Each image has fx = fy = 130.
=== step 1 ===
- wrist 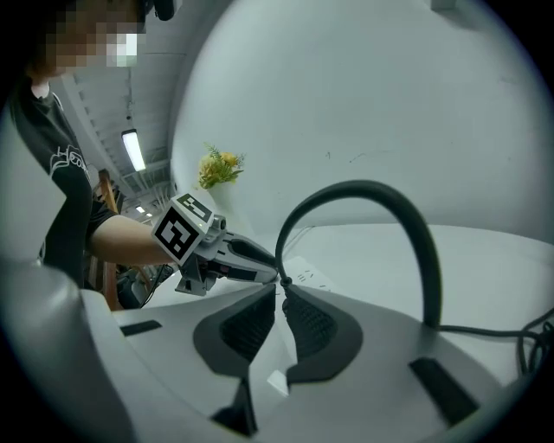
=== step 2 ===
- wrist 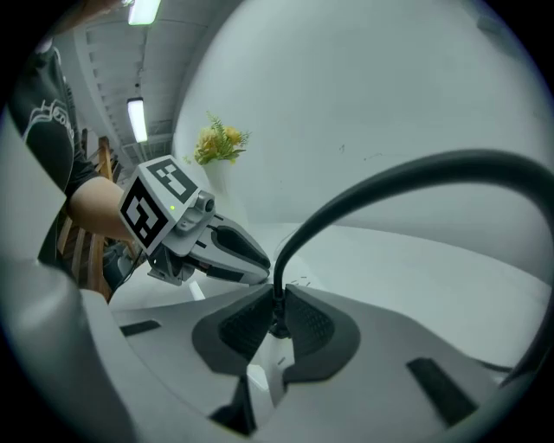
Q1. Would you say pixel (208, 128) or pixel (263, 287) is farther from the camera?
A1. pixel (208, 128)

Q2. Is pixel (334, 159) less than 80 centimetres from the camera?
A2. yes

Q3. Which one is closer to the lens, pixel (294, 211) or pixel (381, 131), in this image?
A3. pixel (381, 131)

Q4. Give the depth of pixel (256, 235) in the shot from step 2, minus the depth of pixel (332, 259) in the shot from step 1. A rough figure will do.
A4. 16 centimetres

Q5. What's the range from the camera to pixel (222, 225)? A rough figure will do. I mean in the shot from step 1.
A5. 22 centimetres

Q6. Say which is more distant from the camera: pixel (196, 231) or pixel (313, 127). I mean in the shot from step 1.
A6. pixel (313, 127)

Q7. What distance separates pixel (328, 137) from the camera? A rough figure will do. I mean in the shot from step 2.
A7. 31 centimetres

